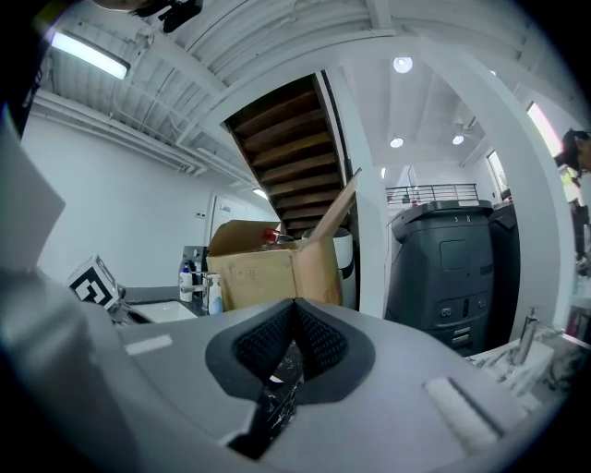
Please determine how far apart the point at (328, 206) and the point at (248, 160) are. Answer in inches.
The estimated distance from the point at (248, 160) to the point at (328, 206) is 55.1 inches.
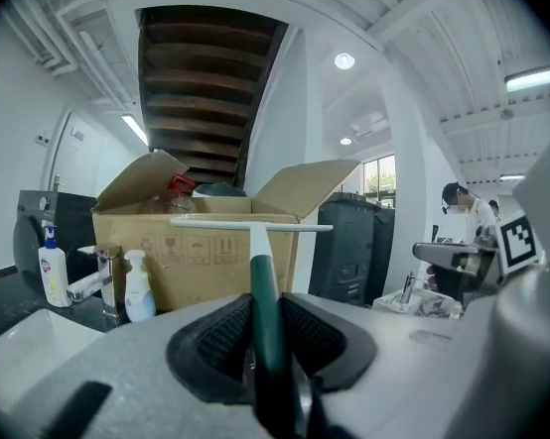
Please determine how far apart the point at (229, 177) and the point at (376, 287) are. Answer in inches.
The estimated distance from the point at (376, 287) to the point at (229, 177) is 89.8 inches.
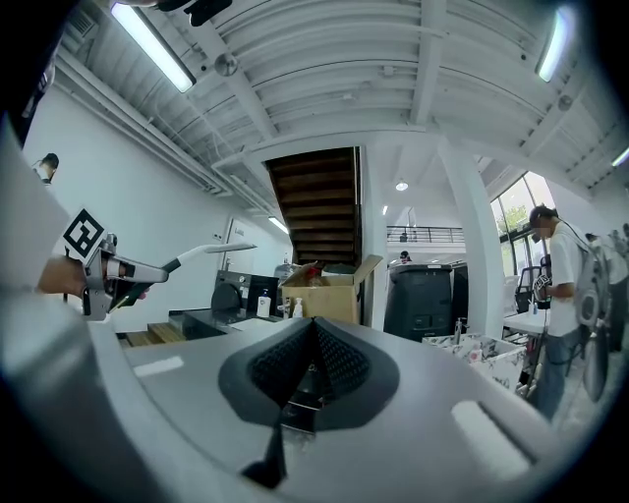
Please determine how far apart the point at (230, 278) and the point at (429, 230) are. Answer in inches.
The estimated distance from the point at (429, 230) to the point at (230, 278) is 260.1 inches.
